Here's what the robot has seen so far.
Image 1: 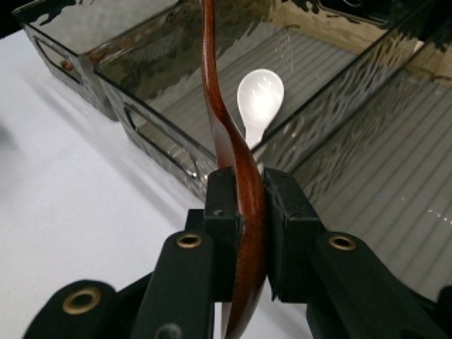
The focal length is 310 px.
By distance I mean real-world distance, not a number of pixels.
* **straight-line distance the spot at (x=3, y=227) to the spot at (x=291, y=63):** 318 millimeters.
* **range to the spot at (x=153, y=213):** 238 millimeters.
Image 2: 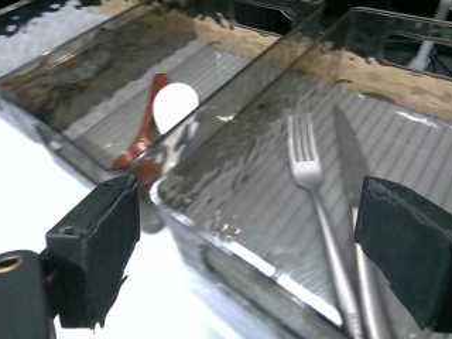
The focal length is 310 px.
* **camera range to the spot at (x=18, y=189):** 272 millimeters.
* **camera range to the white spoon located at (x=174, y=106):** 301 millimeters.
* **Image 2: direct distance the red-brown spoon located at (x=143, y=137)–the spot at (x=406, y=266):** 242 millimeters.
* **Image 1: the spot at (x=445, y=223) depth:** 210 millimeters.
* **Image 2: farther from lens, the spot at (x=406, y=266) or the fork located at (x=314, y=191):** The fork located at (x=314, y=191).
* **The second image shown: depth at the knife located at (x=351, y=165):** 255 millimeters.
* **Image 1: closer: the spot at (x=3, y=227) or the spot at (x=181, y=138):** The spot at (x=181, y=138).
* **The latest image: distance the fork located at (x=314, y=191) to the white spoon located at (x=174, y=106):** 155 millimeters.
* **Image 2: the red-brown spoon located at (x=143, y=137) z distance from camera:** 280 millimeters.
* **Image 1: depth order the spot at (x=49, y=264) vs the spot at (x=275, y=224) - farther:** The spot at (x=49, y=264).
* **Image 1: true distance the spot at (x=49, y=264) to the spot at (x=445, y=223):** 280 millimeters.
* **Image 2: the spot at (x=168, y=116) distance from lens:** 298 millimeters.
